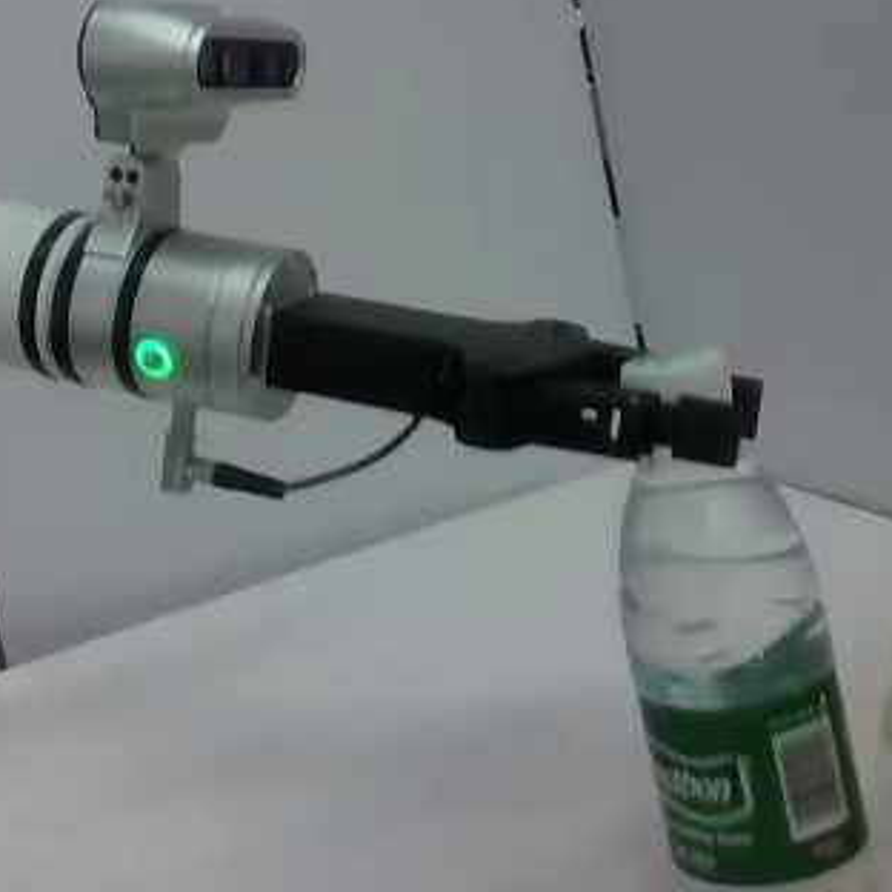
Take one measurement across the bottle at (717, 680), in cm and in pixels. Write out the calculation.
Actual size ≈ 5.7 cm
Endpoints: (639, 695), (833, 659)
Size in the image = √((833 − 639)² + (695 − 659)²) = 197 px
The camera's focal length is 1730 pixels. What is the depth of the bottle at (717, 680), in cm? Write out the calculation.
Depth = focal length × actual size / size in the image = 1730 × 5.7 / 197 = 50.1 cm
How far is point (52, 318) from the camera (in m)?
0.584
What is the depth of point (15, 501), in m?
0.926
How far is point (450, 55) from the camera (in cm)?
99.0
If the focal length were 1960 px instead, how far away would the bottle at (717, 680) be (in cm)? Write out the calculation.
Depth = focal length × actual size / size in the image = 1960 × 5.7 / 197 = 56.7 cm
